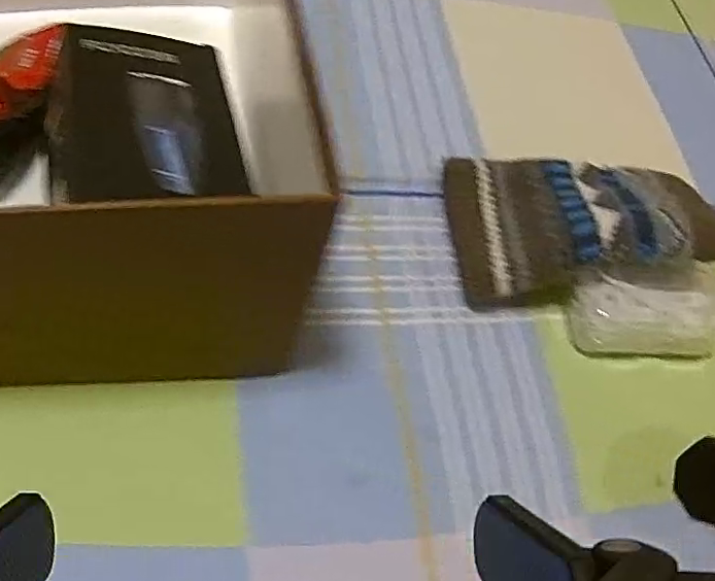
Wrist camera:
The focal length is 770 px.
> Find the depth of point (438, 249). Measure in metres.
0.369
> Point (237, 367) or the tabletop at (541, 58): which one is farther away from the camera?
tabletop at (541, 58)
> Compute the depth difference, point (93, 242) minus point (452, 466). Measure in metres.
-0.097
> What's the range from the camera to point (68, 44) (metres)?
0.302
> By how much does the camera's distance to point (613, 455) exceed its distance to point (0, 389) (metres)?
0.047
